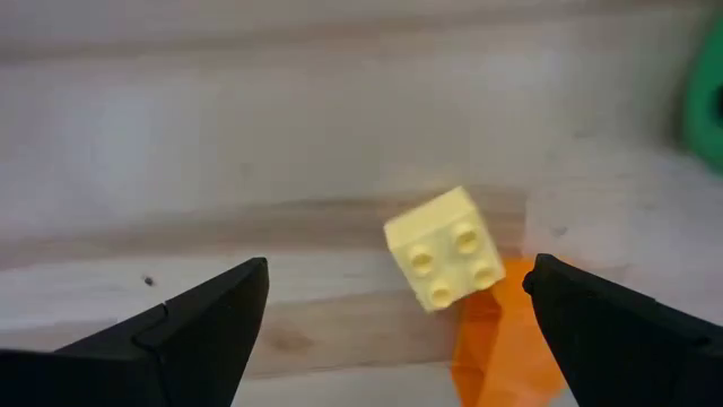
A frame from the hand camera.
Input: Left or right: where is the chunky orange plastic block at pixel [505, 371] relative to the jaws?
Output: right
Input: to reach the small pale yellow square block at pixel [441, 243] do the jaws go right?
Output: yes
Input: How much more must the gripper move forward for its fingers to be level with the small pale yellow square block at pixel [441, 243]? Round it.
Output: about 0.01 metres
